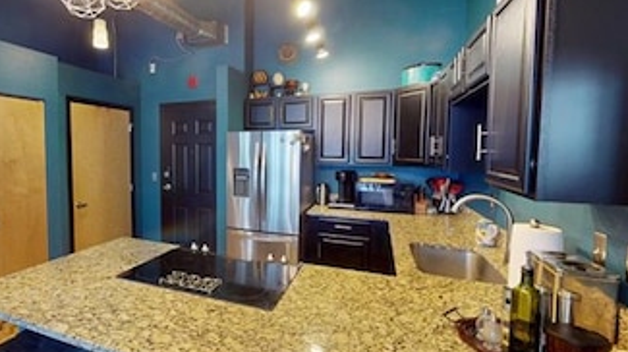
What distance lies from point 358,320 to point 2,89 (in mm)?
3056

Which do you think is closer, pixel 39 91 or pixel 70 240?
pixel 39 91

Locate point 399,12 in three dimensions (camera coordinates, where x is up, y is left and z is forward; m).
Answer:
(1.65, -0.73, 4.00)

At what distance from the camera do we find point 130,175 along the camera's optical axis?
13.6ft

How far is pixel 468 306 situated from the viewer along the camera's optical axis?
5.01ft

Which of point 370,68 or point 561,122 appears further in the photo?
point 370,68

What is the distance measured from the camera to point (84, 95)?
334 centimetres

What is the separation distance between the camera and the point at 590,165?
4.05 feet

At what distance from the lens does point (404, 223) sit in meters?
3.18

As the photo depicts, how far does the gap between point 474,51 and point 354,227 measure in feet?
5.83

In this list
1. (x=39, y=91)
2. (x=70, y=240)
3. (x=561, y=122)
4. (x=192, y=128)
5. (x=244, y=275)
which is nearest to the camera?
(x=561, y=122)

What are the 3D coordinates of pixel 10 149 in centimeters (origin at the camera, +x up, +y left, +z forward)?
(21, 252, 247)

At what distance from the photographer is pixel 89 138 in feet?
11.5

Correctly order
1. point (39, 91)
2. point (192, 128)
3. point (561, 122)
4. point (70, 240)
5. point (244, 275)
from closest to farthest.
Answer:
point (561, 122)
point (244, 275)
point (39, 91)
point (70, 240)
point (192, 128)

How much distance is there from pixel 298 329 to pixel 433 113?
2529mm

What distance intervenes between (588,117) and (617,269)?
0.58 meters

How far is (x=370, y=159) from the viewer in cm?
381

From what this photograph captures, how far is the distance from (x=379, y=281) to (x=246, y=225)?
2.13 metres

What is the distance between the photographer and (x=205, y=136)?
4.03 m

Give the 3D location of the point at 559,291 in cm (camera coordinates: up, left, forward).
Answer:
(-32, -64, 124)

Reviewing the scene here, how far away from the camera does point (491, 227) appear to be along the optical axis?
2.56 meters

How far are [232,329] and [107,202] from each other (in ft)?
11.3

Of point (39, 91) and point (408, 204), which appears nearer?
point (39, 91)
